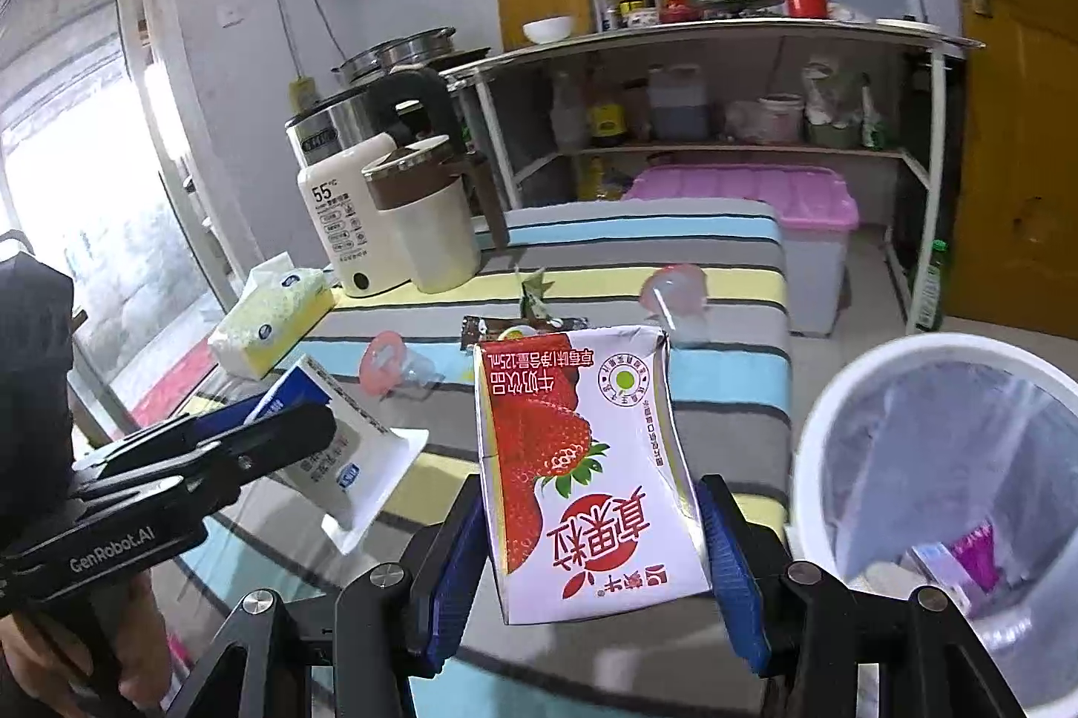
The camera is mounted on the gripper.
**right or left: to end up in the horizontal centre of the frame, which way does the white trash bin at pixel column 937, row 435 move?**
left

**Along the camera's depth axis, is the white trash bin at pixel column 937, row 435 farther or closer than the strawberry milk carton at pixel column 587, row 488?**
farther

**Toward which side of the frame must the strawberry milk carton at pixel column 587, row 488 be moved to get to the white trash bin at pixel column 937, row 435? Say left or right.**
right

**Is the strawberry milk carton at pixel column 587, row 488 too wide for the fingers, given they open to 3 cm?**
yes

